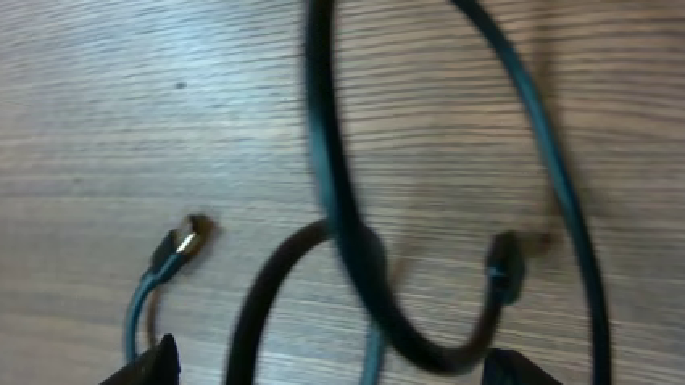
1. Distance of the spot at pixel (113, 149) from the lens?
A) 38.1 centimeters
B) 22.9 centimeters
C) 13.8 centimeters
B
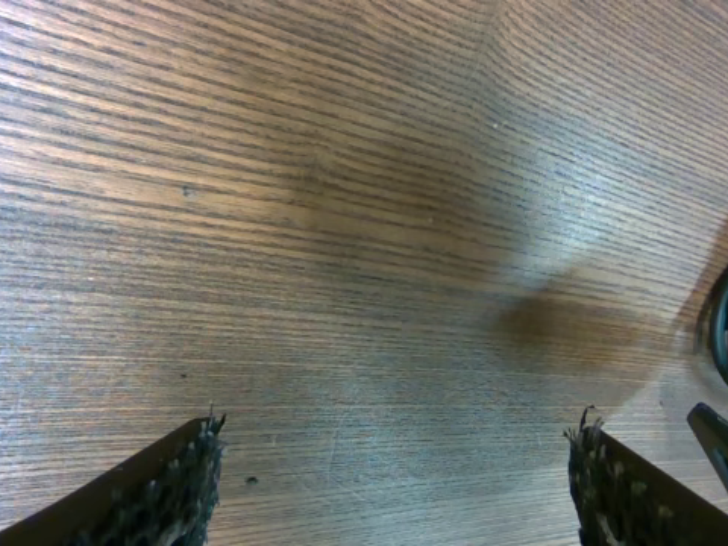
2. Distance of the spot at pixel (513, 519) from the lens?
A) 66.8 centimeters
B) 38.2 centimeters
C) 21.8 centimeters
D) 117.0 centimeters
C
